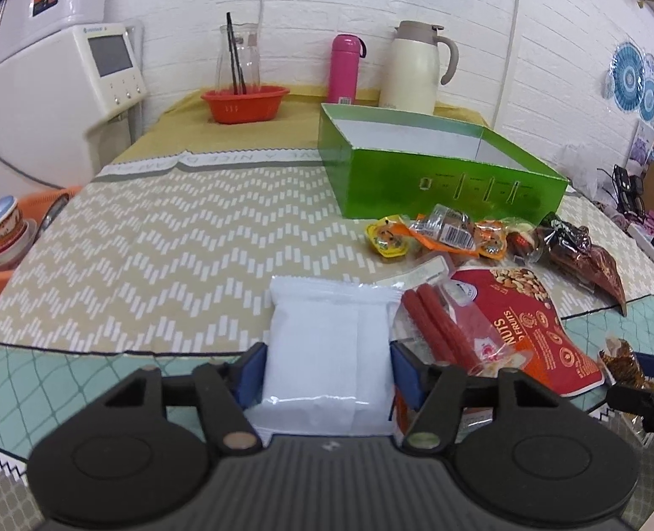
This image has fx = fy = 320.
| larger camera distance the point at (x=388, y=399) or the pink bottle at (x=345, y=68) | The pink bottle at (x=345, y=68). |
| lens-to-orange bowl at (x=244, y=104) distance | 20.4 in. |
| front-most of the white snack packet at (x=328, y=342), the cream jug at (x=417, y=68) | The white snack packet. |
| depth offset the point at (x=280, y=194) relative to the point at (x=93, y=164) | -6.5 in. |
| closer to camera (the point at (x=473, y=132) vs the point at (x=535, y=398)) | The point at (x=535, y=398). |
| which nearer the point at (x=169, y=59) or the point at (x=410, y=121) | The point at (x=410, y=121). |
